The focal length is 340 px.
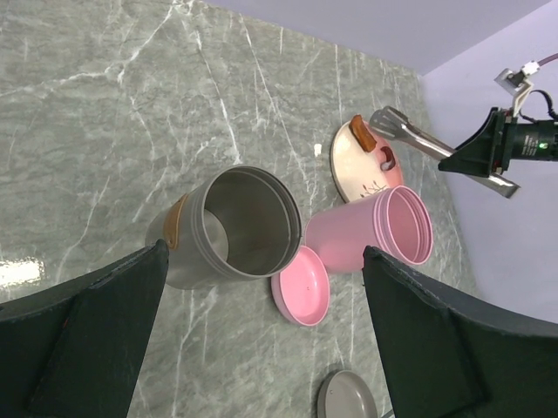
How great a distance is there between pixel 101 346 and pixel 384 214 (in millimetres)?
381

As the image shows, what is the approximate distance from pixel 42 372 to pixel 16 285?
312 millimetres

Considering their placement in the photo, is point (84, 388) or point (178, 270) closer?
point (84, 388)

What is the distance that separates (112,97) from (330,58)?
45.5 centimetres

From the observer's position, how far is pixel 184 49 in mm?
487

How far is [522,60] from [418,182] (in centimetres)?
37.0

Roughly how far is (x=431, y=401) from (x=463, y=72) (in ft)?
3.29

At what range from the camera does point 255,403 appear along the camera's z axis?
428 mm

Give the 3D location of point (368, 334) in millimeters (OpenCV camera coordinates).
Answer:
(153, 210, 576)

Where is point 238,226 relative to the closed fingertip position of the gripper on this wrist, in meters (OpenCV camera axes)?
(-0.043, 0.002, 0.272)

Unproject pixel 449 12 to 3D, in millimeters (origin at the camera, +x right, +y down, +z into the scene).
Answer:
(363, -420, 713)

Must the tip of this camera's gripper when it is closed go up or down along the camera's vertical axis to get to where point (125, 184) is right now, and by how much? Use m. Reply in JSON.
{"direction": "up", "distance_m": 0.049}

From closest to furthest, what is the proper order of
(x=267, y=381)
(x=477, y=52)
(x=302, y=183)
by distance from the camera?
1. (x=267, y=381)
2. (x=302, y=183)
3. (x=477, y=52)

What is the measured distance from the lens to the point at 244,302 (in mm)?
452

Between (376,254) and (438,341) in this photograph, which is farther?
(376,254)

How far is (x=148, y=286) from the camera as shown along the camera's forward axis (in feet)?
0.42

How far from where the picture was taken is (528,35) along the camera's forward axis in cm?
77.1

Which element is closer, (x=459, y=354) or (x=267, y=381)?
(x=459, y=354)

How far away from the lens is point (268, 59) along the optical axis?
23.10 inches

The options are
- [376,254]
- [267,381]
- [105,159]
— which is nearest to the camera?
[376,254]

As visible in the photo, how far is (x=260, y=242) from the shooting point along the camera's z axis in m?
0.39

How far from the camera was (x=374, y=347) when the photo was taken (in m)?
0.58

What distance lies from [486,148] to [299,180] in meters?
0.30

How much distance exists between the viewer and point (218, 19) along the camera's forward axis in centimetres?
54.0

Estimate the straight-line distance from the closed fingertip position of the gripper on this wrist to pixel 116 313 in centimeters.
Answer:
6.4

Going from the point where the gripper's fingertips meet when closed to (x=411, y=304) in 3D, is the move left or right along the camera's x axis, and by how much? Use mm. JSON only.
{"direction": "right", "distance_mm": 43}

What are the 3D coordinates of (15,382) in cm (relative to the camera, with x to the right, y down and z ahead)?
(-5.1, 3.3, 6.5)
